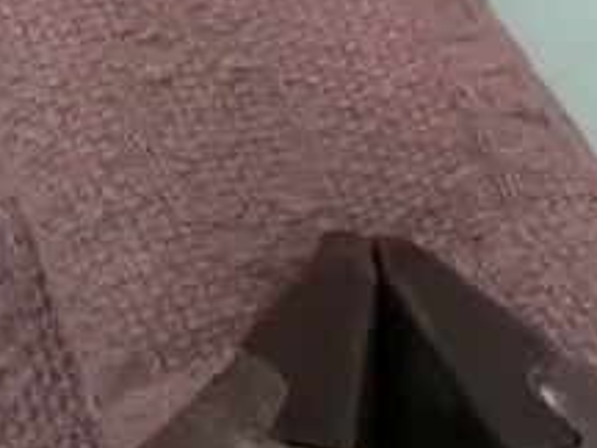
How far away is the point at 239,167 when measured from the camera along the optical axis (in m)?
0.11

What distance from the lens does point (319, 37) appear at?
10.9 cm

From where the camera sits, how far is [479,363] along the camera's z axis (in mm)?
74

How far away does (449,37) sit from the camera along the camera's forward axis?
0.11 metres

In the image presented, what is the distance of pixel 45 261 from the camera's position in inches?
4.33

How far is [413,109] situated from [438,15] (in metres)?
0.01

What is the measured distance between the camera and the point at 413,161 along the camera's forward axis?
0.10 m

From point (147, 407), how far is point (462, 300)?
40 millimetres

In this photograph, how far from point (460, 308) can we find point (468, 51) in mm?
37

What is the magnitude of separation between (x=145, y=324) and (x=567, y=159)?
2.10 inches

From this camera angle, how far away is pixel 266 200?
0.352ft

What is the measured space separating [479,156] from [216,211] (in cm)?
3.2

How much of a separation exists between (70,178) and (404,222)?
1.63 inches

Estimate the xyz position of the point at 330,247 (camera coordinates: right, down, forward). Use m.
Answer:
(0.004, 0.002, 0.103)

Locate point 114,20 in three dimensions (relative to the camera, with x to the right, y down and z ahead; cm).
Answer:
(-2.4, -2.6, 11.2)

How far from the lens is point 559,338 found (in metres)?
0.10

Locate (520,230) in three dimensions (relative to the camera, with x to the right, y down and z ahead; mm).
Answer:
(25, 1, 103)

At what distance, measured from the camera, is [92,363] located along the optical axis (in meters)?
0.11
